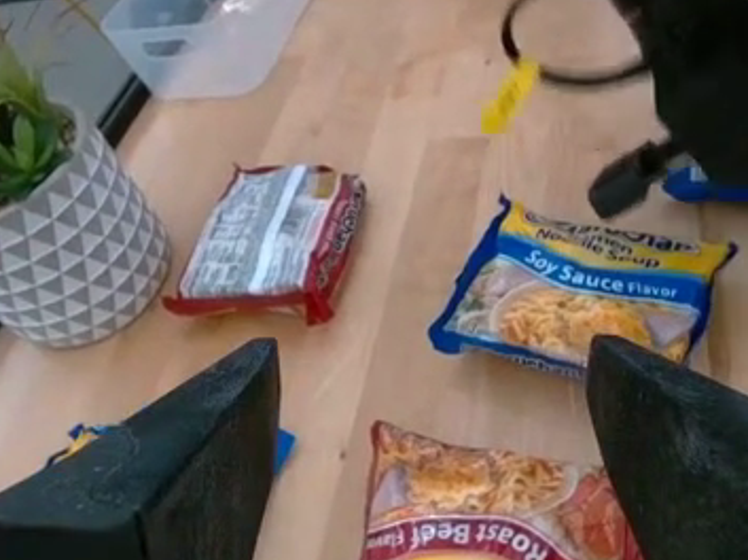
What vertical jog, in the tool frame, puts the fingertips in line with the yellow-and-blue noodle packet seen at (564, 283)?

down: 8.4 cm

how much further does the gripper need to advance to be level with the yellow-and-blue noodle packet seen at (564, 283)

23.8 cm

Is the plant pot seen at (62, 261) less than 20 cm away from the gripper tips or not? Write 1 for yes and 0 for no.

0

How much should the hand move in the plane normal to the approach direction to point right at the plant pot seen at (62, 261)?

left: 21.1 cm, then down: 9.6 cm

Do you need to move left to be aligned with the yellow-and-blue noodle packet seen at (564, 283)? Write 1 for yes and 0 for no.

0

